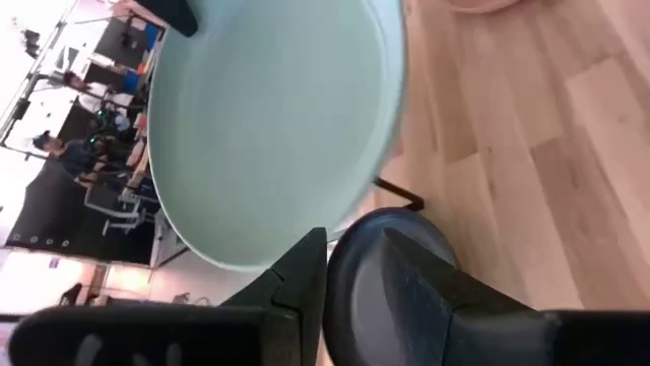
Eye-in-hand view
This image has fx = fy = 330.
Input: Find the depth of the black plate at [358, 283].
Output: 408 mm
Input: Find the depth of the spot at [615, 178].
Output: 242 mm
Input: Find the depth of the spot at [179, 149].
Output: 243 mm
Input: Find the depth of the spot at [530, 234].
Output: 276 mm
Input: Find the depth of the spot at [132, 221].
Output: 4279 mm
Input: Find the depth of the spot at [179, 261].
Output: 4032 mm
